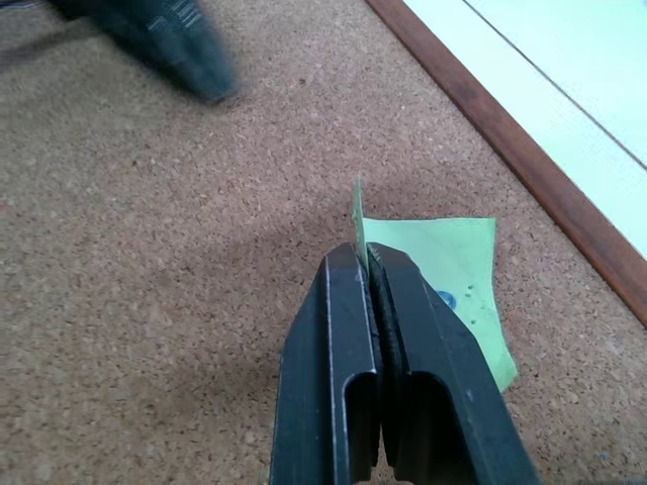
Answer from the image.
What distance separates the point at <93, 263> from the camera?
[1] 8.7 centimetres [2] 12.3 centimetres
Answer:
[2] 12.3 centimetres
Give me the range from the camera to the point at <532, 217>.
[1] 27.0 centimetres [2] 14.3 centimetres
Answer:
[2] 14.3 centimetres
From where the camera is, is the point at <440, 239> the more distant one compared to the point at <55, 372>?
[1] Yes [2] No
Answer:
[1] Yes
Which would the camera see as farther away: the point at <308, 387> or the point at <617, 211>?
[1] the point at <617, 211> [2] the point at <308, 387>
Answer:
[1] the point at <617, 211>
Guess how far the point at <637, 370> is from the lens.
[1] 7.6 centimetres [2] 11.7 centimetres
Answer:
[2] 11.7 centimetres
Estimate, in the real 3D scene, the distance from the point at <637, 370> to the point at <55, 372>.
[1] 8.2 centimetres [2] 23.7 centimetres [3] 16.6 centimetres [4] 11.7 centimetres
Answer:
[3] 16.6 centimetres
I'm wondering how far the point at <532, 217> is from the point at <308, 387>.
[1] 12.0 centimetres [2] 3.9 centimetres [3] 6.8 centimetres [4] 21.0 centimetres
Answer:
[1] 12.0 centimetres
